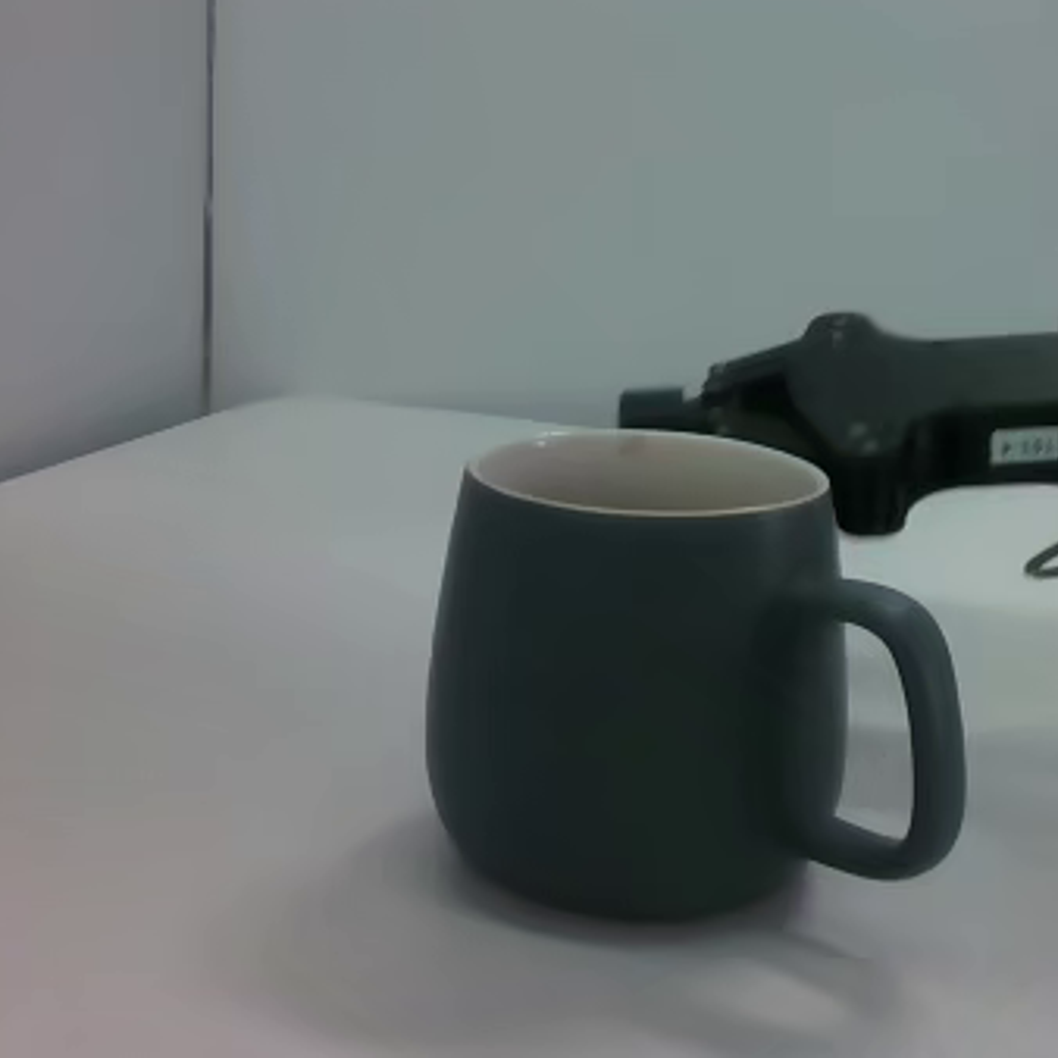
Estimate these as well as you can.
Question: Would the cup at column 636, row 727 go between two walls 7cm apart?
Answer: No

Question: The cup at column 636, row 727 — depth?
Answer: About 39.0cm

